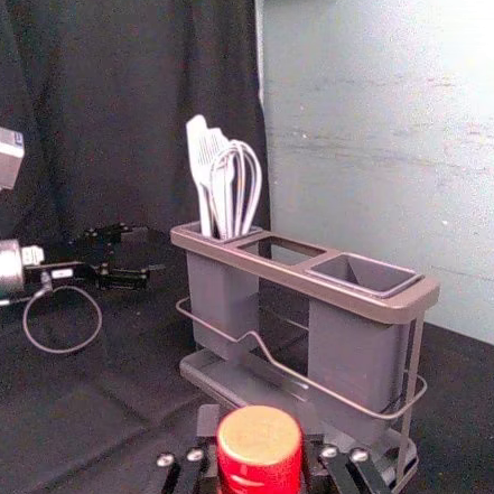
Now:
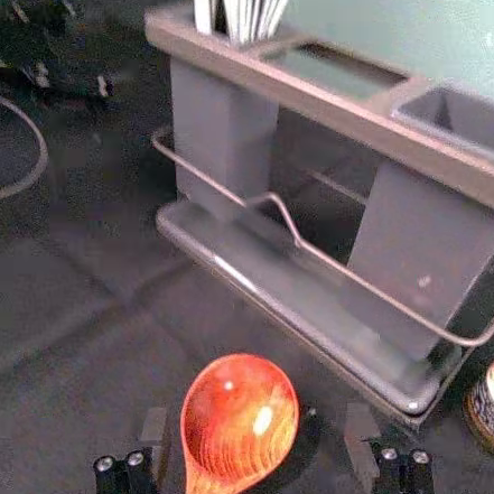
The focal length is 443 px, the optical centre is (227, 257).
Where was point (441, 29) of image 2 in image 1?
[409, 216]
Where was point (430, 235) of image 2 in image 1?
[345, 343]
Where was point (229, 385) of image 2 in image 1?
hidden
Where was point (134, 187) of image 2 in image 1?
[166, 344]
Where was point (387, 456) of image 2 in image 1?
on the gripper
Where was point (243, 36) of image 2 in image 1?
[229, 236]
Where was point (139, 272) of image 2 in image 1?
[166, 404]
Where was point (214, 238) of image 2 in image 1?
[224, 375]
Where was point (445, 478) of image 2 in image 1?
out of view
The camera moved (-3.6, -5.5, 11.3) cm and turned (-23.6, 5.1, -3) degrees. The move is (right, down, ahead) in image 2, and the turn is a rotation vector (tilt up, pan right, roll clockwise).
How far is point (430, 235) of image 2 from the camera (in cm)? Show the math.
In image 1: (345, 343)
Lens distortion: small
With the camera's turn undone = (345, 343) rotated by (23.6, -5.1, 3) degrees = (304, 163)
Shift in x = 304 − 430 = -126 px
Pixels from centre = 304 − 227 = 77 px
Depth = (focal length × move right − pixels from centre × move ahead) ÷ shift = (443 × (-3.6) − 77 × 11.3) ÷ (-126) = (-1594.8 − 870.1) ÷ (-126) = -2464.9 ÷ (-126) = 19.6 cm
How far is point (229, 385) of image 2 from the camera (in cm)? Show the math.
In image 1: hidden, so can't triangulate
Depth by eye ≈ 24.8 cm
